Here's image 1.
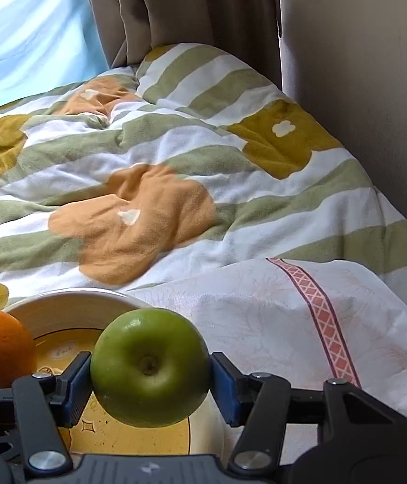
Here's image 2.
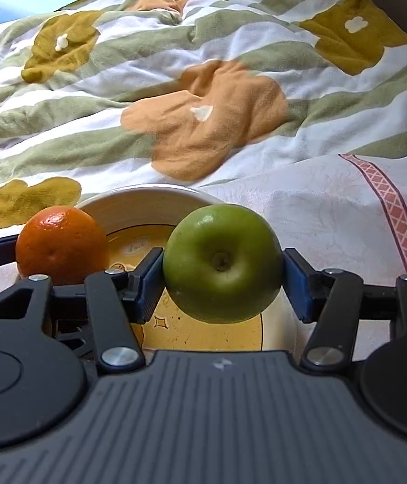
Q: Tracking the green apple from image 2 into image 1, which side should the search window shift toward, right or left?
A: left
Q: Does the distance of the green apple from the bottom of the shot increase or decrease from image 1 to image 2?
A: increase
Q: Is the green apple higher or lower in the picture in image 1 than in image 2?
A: lower
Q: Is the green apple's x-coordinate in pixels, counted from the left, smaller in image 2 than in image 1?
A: no
